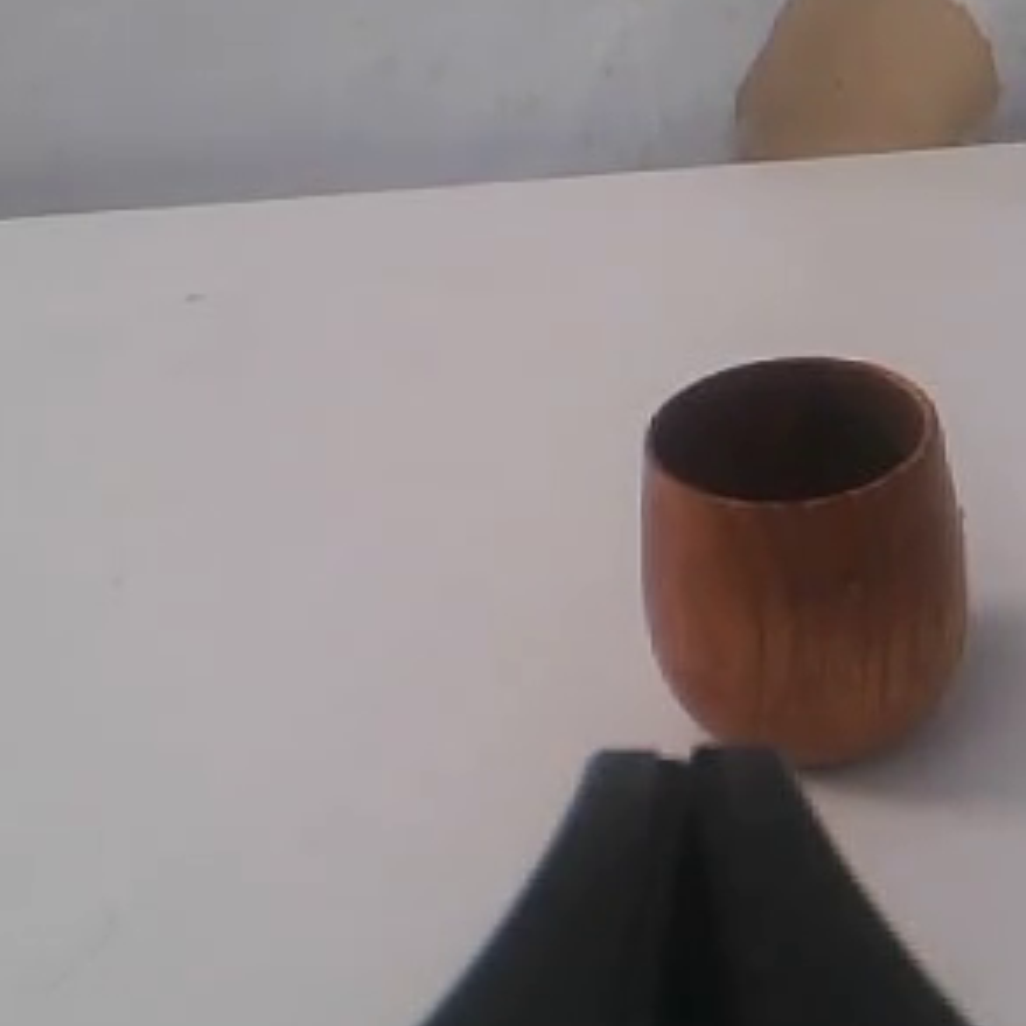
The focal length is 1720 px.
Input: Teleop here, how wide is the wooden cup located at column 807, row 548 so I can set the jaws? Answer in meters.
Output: 0.072 m.
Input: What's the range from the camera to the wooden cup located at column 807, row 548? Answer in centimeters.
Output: 36.0 cm.
